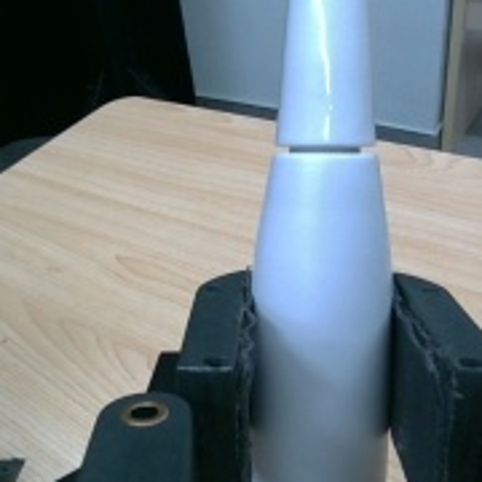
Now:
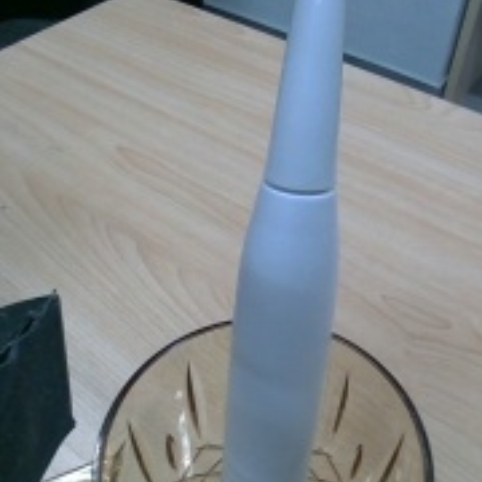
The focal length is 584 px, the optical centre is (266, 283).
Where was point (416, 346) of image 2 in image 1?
hidden
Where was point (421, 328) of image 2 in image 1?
hidden
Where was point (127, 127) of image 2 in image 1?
[124, 234]
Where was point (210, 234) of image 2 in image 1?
hidden
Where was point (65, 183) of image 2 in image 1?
[66, 304]
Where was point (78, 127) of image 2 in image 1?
[75, 243]
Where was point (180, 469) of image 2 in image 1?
out of view
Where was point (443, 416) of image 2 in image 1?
out of view
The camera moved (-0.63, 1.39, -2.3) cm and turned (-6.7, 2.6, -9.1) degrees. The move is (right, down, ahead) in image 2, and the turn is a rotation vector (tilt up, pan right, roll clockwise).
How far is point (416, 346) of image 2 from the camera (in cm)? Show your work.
Match in image 1: hidden, so can't triangulate
Estimated depth ≈ 27.6 cm
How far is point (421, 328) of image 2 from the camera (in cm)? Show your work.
Match in image 1: hidden, so can't triangulate
Estimated depth ≈ 28.3 cm
